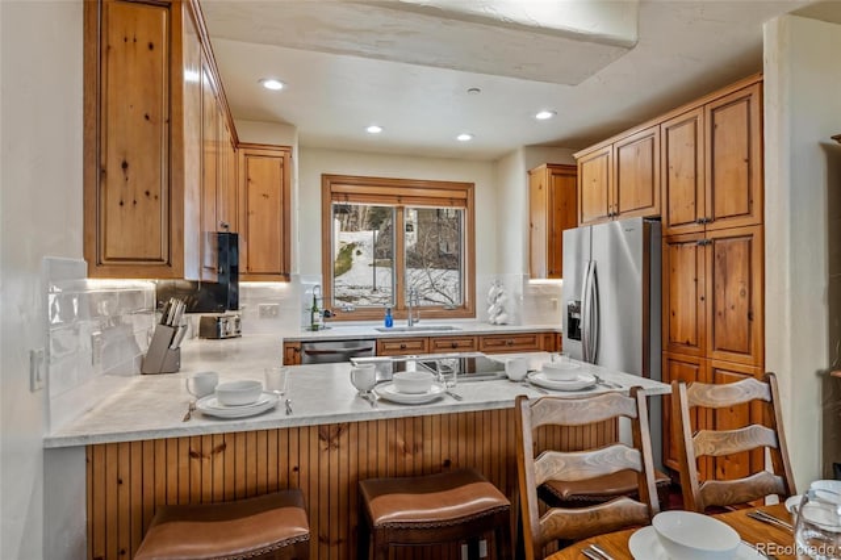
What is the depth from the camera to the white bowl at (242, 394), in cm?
159.4
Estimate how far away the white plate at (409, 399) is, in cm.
171.9
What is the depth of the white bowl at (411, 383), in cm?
175.3
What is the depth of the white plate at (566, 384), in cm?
194.7
